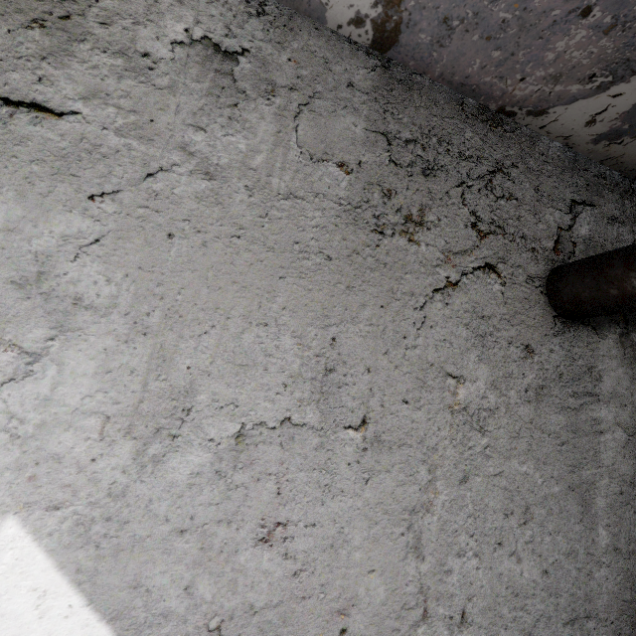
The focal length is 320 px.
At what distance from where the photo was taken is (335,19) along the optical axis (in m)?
2.86

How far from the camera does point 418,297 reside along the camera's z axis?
2807mm

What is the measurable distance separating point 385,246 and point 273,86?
1643 millimetres

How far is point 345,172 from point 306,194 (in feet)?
1.42

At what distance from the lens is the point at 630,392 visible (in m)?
3.40

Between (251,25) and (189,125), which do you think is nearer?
(189,125)

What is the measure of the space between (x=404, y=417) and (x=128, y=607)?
2.19 metres

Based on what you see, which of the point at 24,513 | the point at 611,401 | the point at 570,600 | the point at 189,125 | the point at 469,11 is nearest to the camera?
the point at 24,513

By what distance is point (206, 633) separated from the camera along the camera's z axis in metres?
2.02

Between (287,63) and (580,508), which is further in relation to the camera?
(580,508)

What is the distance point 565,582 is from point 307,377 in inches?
118

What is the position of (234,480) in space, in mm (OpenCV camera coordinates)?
(-576, 1115, 2182)

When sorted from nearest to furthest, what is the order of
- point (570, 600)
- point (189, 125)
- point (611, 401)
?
point (189, 125)
point (570, 600)
point (611, 401)

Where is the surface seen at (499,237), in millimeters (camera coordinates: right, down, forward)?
(1809, -808, 3172)

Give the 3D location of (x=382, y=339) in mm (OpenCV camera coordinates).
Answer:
(534, 178, 2648)

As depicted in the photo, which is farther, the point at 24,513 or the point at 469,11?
the point at 469,11

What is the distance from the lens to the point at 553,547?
2848mm

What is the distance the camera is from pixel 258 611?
6.94 ft

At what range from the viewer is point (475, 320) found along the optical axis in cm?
295

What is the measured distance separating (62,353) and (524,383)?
147 inches

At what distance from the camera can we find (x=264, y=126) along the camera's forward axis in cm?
261

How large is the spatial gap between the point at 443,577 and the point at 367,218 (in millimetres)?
2990

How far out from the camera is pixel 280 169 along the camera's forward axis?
260 centimetres
